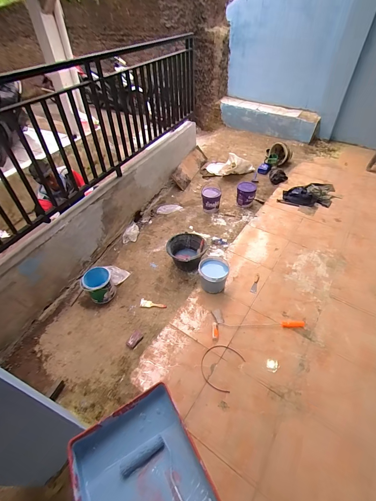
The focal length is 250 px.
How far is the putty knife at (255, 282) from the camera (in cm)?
182.5
